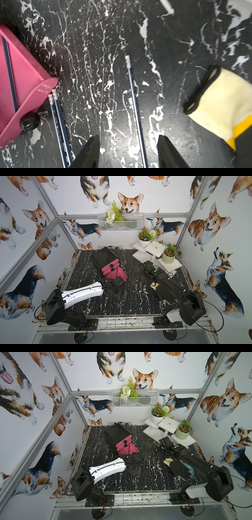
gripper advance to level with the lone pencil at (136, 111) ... 9.6 cm
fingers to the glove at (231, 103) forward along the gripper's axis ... 7.1 cm
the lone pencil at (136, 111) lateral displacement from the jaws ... 0.9 cm to the right
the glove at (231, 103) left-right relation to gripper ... Right
